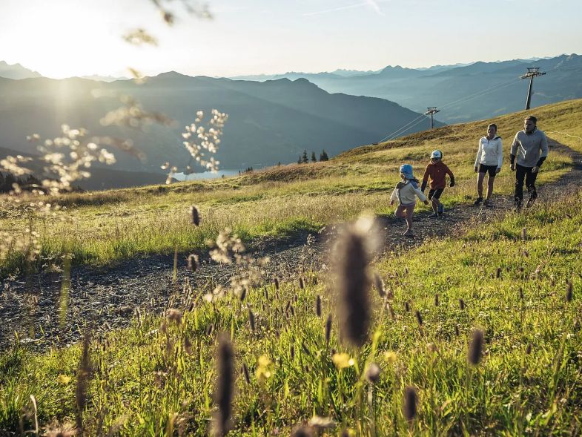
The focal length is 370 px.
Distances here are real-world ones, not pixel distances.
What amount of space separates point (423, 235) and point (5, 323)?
10.8 meters

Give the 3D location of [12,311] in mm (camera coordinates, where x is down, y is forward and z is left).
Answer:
(1806, 7202, 5432)

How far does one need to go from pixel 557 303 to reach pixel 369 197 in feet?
55.5

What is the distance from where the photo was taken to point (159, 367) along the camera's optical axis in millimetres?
3822

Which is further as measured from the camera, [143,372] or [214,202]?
[214,202]

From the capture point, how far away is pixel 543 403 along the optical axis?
2.67 meters

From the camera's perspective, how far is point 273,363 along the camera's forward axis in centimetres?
338

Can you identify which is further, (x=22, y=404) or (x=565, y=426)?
(x=22, y=404)

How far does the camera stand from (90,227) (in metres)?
17.7

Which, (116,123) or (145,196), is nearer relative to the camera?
(116,123)

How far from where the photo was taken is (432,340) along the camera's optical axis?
3.45 metres

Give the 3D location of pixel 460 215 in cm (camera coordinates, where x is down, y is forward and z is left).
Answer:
(-12, 1487, -678)

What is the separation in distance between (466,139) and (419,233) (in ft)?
192

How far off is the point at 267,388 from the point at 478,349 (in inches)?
76.8

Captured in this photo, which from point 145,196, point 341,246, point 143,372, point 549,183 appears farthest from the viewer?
point 145,196

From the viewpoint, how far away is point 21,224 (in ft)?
55.8

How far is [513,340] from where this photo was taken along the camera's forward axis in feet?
12.1

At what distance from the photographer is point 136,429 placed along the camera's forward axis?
265 cm

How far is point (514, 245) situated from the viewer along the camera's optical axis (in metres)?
7.80

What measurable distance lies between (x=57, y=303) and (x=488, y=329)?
25.4ft

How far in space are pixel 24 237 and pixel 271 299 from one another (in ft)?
30.5

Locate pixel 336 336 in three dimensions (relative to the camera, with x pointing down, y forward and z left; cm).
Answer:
(114, 358, -44)

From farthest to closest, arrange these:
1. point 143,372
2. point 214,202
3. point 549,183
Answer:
point 214,202, point 549,183, point 143,372
